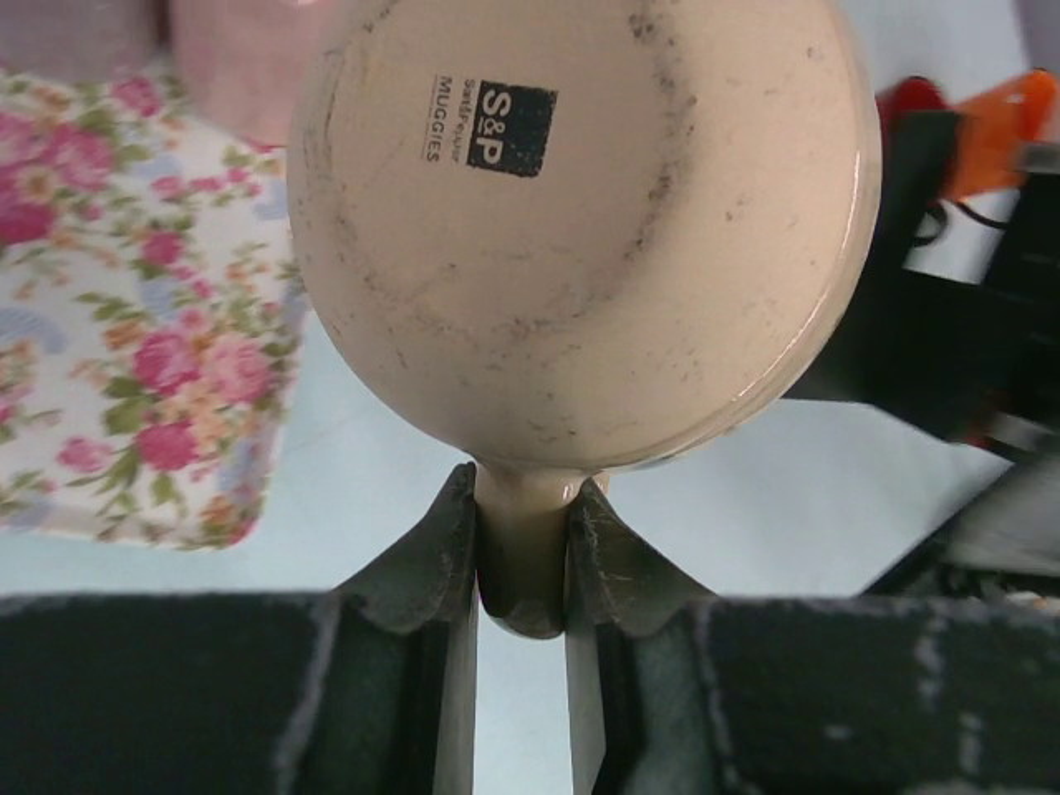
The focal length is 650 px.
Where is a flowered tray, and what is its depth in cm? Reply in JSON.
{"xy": [153, 298], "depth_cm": 30.9}
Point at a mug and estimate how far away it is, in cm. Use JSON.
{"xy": [583, 222], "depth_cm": 8.6}
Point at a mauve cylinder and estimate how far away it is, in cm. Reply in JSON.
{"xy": [244, 50], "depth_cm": 25.9}
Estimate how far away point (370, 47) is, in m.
0.09
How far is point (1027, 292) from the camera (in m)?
0.20
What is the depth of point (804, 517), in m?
0.52
